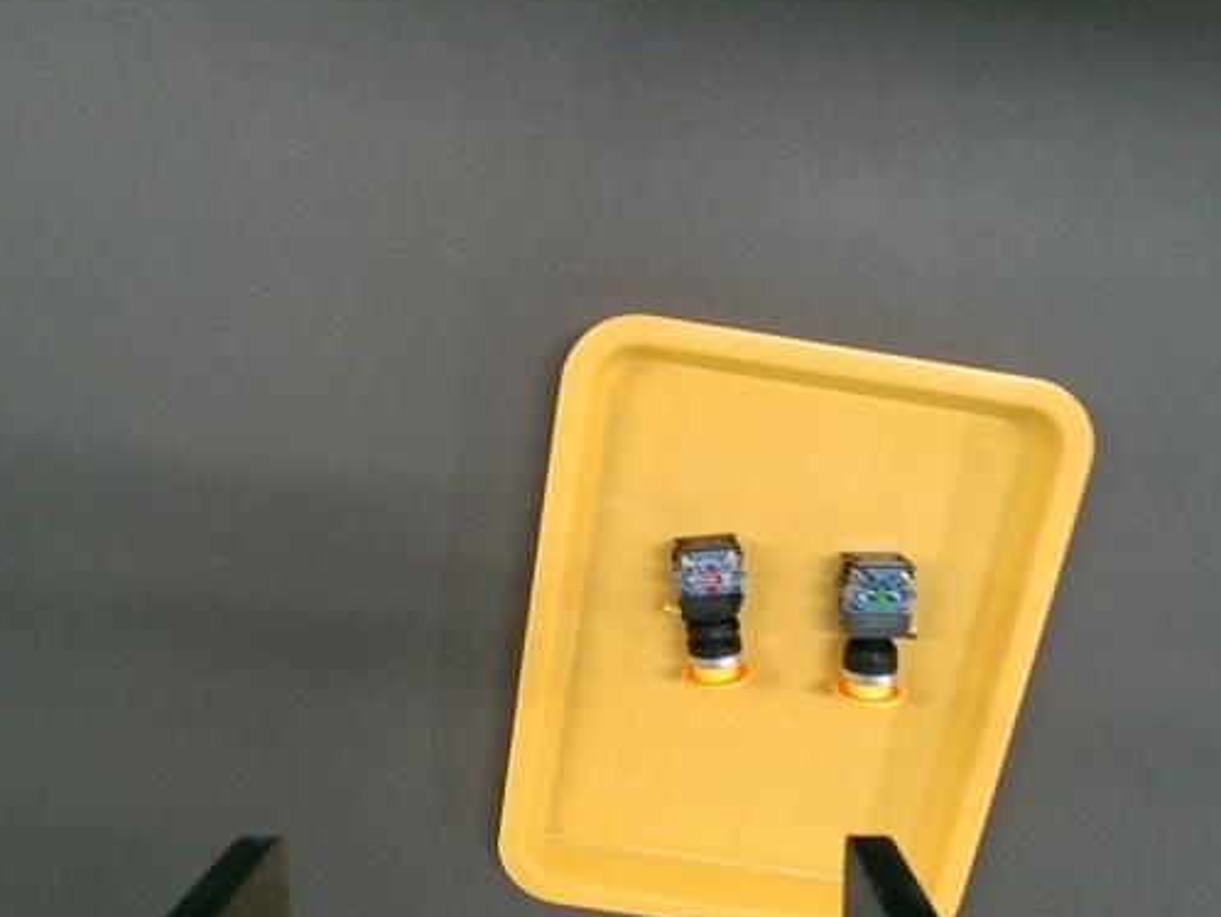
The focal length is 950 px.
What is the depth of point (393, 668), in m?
0.536
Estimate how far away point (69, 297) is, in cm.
48.5
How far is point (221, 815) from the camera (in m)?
0.565
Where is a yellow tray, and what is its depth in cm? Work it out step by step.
Position in the image: (670, 800)
Edge pixels: (534, 597), (1025, 677)
Span in pixels = sqrt((1025 - 534)^2 + (677 - 597)^2) = 497 px
Real span: about 26.1 cm
Depth = focal length * real span / span in pixels = 950 * 26.1 / 497 = 49.9 cm
